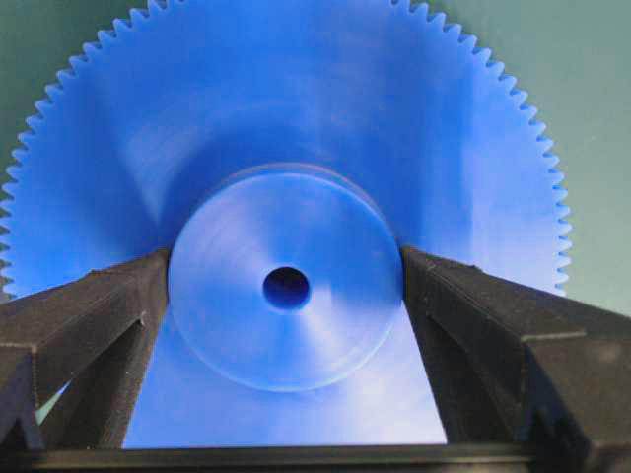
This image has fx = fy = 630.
How far does the large gear seen at (297, 129) lie from the point of view of this shot in centimetres? 16 cm.
Please determine how far apart the point at (151, 407) and the raised hub seen at (287, 336) are. Report lengths in centimetres. 5 cm.
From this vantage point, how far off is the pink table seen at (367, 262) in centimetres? Can't see any pink table.
From where the camera is, is the point at (613, 196) the more distant one compared to the point at (471, 297)? Yes.
